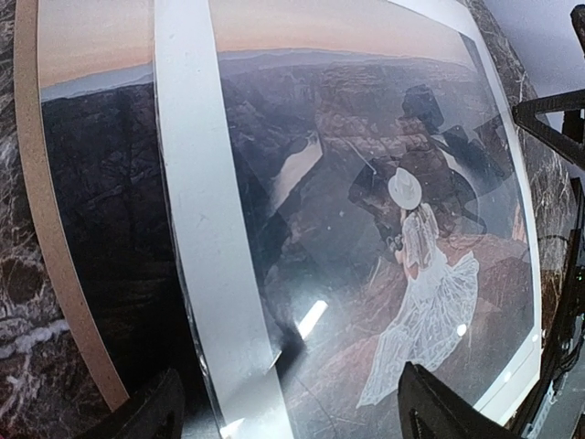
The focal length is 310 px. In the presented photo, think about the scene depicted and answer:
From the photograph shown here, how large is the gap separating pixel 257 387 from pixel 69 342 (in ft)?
0.239

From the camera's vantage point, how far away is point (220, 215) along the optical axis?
0.366 ft

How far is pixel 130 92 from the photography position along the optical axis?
0.329 feet

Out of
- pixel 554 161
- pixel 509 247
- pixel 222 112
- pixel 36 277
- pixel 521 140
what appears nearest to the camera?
pixel 36 277

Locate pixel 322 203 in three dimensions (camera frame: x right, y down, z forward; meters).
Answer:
(0.016, -0.007, 0.131)

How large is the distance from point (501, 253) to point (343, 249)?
15.2 centimetres

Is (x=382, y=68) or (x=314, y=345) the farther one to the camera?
(x=382, y=68)

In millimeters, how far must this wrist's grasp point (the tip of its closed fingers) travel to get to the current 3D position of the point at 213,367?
31

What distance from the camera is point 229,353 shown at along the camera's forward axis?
10.8 centimetres

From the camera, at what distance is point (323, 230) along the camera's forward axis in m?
0.129

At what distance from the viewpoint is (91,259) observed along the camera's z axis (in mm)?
91

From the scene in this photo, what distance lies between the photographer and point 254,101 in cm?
12.2

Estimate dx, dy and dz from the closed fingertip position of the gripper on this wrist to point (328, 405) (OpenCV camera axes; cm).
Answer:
(1.7, 2.8, 3.0)

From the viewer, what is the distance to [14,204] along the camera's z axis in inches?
3.26

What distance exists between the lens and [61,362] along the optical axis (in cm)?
8.5

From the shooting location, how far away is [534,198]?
0.247 metres

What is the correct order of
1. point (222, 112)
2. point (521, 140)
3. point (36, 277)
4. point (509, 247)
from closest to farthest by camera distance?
point (36, 277) < point (222, 112) < point (509, 247) < point (521, 140)

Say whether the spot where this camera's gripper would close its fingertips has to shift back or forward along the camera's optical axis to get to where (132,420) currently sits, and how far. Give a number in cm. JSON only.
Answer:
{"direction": "back", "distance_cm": 3.3}

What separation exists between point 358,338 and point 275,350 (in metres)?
0.041

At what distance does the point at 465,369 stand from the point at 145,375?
189 mm

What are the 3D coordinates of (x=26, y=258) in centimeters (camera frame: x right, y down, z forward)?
(-9.0, 1.3, 8.4)

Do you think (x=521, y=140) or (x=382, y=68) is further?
(x=521, y=140)

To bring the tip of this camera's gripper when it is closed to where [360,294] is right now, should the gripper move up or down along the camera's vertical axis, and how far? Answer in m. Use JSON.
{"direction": "up", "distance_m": 0.021}

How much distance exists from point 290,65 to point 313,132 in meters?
0.034

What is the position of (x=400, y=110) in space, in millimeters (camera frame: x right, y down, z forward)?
(65, -62, 161)

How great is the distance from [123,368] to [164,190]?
0.210ft

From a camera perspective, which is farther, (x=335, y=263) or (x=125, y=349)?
(x=335, y=263)
